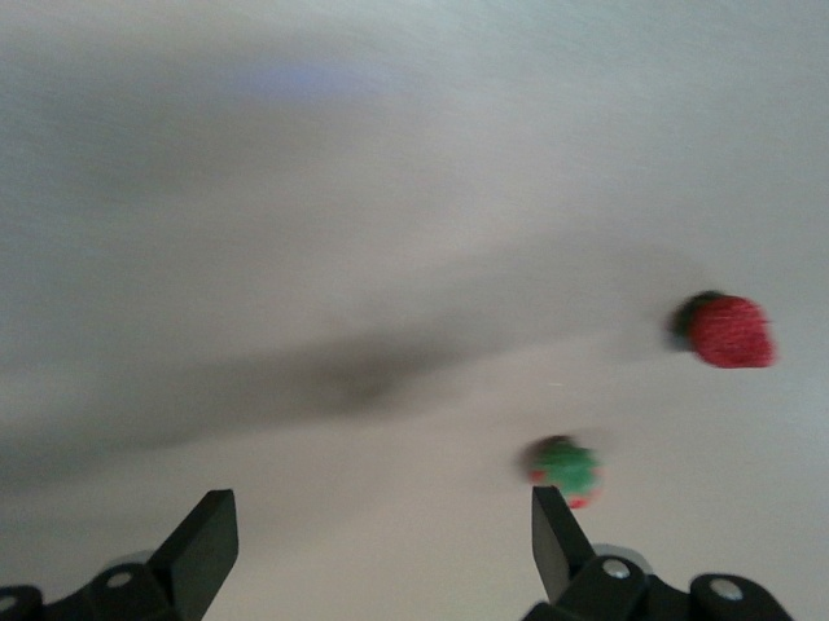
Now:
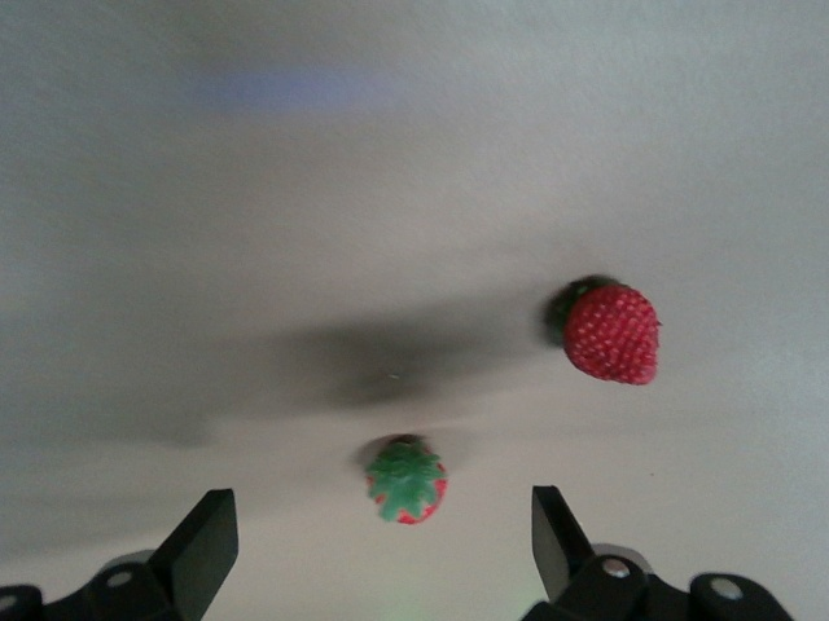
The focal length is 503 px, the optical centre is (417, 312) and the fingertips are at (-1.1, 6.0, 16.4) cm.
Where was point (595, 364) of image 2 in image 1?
[724, 355]
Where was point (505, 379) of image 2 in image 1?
[638, 379]
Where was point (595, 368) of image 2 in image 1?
[725, 358]
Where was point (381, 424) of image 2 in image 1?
[534, 428]
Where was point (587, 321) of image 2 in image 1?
[710, 323]
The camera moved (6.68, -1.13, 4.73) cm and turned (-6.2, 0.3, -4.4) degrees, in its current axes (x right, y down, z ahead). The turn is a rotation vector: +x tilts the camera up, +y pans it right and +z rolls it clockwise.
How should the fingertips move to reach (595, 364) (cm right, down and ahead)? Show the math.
Match in image 1: (724, 355)
Lens distortion: small
Corrected for the turn = (724, 355) rotated by (6.2, -0.3, 4.4) degrees = (717, 324)
Disparity in x = 717 − 595 = 122 px
Pixels from centre = 717 − 417 = 300 px
Depth = (focal length × move right − pixels from centre × move ahead) ÷ disparity = (503 × 6.68 − 300 × 4.73) ÷ 122 = (3360.04 − 1419) ÷ 122 = 1941.04 ÷ 122 = 15.9 cm
Right of the camera = (x − centre x) × depth ÷ focal length = (595 − 417) × 15.9 ÷ 503 = 5.6 cm
Down from the camera = (y − centre y) × depth ÷ focal length = (364 − 312) × 15.9 ÷ 503 = 1.6 cm
Offset = (right, down, depth) − fingertips = (5.6, 1.6, 15.9) − (-1.1, 6.0, 16.4) = (6.7, -4.4, -0.5) cm
Between the fingers? no
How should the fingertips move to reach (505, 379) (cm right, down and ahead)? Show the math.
Match in image 1: (638, 379)
Lens distortion: small
Corrected for the turn = (638, 379) rotated by (6.2, -0.3, 4.4) degrees = (629, 341)
Disparity in x = 629 − 505 = 124 px
Pixels from centre = 629 − 417 = 212 px
Depth = (focal length × move right − pixels from centre × move ahead) ÷ disparity = (503 × 6.68 − 212 × 4.73) ÷ 124 = (3360.04 − 1002.76) ÷ 124 = 2357.28 ÷ 124 = 19.0 cm
Right of the camera = (x − centre x) × depth ÷ focal length = (505 − 417) × 19.0 ÷ 503 = 3.3 cm
Down from the camera = (y − centre y) × depth ÷ focal length = (379 − 312) × 19.0 ÷ 503 = 2.5 cm
Offset = (right, down, depth) − fingertips = (3.3, 2.5, 19.0) − (-1.1, 6.0, 16.4) = (4.4, -3.5, 2.6) cm
Between the fingers? no
